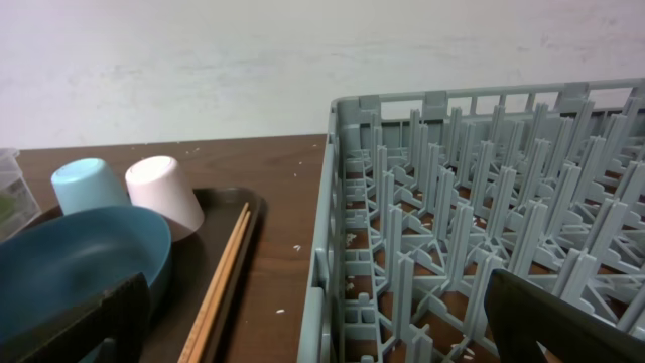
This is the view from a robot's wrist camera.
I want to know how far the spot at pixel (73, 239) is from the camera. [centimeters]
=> 35.4 cm
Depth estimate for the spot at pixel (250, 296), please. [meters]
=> 0.303 m
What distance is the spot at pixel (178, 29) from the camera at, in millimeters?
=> 548 mm
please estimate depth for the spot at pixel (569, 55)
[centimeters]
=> 51.6 cm
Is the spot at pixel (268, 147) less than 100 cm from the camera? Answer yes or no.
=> yes
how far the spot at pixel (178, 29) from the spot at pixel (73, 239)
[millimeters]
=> 374 mm
